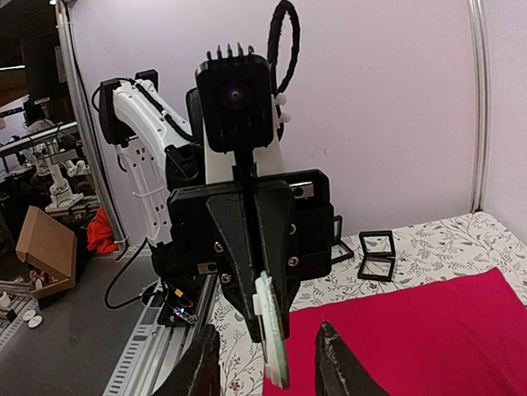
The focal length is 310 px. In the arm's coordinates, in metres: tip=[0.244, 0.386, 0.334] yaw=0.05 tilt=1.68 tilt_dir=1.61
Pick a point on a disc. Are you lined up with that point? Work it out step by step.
Disc: at (263, 301)
Where the gripper would land if it went straight down: (266, 336)
Offset right in the image ≈ 0.000 m
Offset up in the image ≈ 0.012 m
Image right, in the arm's axes = (cos(yaw), sin(yaw)) = (cos(0.05), sin(0.05)) = (0.999, 0.050)
Image up, in the arm's axes = (-sin(yaw), cos(yaw)) = (-0.050, 0.999)
Move = offset right × image right + offset up × image up = 0.000 × (0.999, 0.050) + 0.012 × (-0.050, 0.999) = (-0.001, 0.012) m
Goal = tip + move = (0.244, 0.386) + (-0.001, 0.012) = (0.243, 0.398) m
Distance to move = √((-0.001)² + 0.012²) = 0.012 m
Lined up (within 0.02 m)? 0.012 < 0.02, so yes
